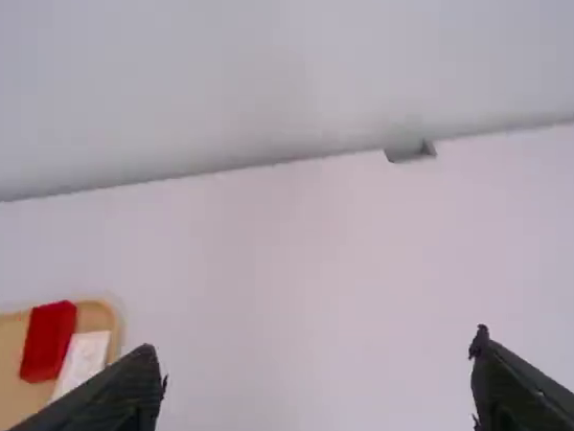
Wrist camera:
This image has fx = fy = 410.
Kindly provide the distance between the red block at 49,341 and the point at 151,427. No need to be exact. 33 cm
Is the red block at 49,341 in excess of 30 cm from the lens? yes
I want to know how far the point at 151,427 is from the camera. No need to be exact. 9 cm
